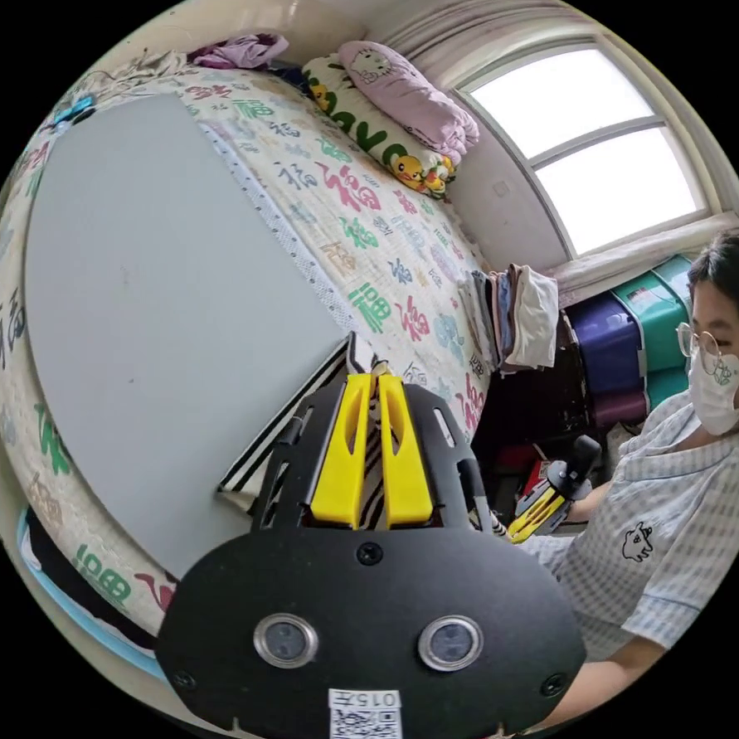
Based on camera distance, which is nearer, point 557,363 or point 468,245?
point 557,363

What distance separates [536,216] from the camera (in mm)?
988

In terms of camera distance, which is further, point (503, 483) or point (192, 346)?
point (503, 483)

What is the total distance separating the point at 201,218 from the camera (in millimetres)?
267

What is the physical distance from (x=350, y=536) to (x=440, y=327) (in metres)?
0.645

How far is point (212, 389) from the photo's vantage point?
240mm

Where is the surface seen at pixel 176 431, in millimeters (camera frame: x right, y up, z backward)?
(-215, -68, -201)

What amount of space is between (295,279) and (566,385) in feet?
4.125

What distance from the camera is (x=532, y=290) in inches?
25.49

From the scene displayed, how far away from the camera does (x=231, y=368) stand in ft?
0.859

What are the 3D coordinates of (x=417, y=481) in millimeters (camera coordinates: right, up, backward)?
(15, -36, -69)

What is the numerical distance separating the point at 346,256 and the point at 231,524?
1.636ft

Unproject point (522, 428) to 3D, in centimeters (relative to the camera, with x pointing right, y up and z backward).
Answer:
(88.6, -34.0, -114.6)

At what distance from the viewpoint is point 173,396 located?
0.209m

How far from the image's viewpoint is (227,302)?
27.7 cm

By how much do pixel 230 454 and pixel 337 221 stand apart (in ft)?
1.667

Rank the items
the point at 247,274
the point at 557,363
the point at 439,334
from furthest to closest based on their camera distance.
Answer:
the point at 557,363
the point at 439,334
the point at 247,274

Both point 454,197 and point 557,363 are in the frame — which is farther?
point 454,197

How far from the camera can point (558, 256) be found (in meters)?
1.030

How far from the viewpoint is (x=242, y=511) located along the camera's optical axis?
21.8 cm

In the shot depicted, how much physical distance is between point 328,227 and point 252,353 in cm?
33.8

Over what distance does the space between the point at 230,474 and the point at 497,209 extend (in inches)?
66.11

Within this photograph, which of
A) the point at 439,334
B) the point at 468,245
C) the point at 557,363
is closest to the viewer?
the point at 439,334
